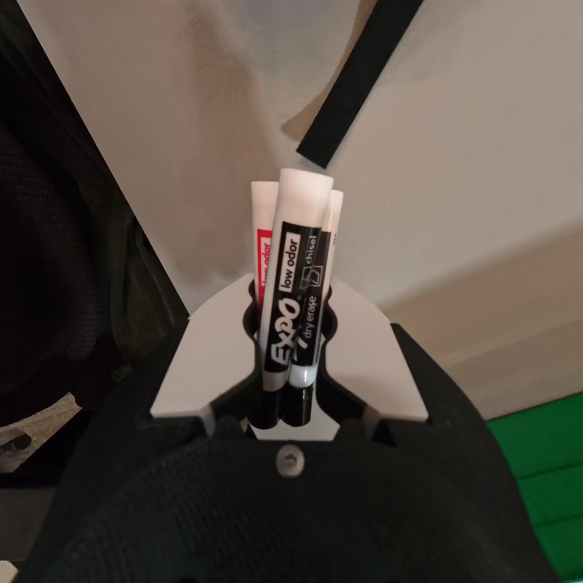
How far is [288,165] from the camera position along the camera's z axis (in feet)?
0.546

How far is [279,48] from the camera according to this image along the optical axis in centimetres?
14.8

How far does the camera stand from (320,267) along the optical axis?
0.103 metres

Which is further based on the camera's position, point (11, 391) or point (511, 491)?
point (11, 391)

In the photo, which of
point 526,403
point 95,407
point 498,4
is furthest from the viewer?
point 95,407

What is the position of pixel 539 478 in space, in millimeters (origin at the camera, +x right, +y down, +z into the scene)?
(162, 123, 160)

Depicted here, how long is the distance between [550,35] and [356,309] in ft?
0.641

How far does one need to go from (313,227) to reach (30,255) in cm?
24.1

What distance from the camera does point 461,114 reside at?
0.151 m

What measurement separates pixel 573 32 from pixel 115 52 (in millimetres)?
268

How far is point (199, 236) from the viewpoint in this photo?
0.185 m

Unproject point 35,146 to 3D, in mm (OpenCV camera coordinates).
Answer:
(-223, -126, 213)

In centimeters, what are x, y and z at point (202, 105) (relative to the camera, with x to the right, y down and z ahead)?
(-5.8, -12.1, 15.9)

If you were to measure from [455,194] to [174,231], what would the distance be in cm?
20.1

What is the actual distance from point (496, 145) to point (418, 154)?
0.155 ft

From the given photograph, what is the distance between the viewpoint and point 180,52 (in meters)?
0.151

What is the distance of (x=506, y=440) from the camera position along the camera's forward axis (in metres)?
0.191

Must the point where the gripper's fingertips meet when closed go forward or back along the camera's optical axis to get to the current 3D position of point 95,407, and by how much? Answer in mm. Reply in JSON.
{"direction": "forward", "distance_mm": 151}

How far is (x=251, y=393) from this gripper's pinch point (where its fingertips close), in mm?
83

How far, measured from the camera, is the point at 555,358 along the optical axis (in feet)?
0.634

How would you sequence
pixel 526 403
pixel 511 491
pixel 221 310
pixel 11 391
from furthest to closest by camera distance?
pixel 11 391 > pixel 526 403 > pixel 221 310 > pixel 511 491

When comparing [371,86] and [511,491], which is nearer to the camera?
[511,491]

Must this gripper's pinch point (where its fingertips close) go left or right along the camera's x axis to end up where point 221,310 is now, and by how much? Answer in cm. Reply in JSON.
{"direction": "left", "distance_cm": 2.8}

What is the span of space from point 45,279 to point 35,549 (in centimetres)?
24.0

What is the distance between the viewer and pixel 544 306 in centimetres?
18.2

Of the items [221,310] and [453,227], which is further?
[453,227]

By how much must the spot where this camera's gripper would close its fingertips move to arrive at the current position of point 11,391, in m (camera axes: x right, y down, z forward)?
(-0.265, 0.101, 0.086)
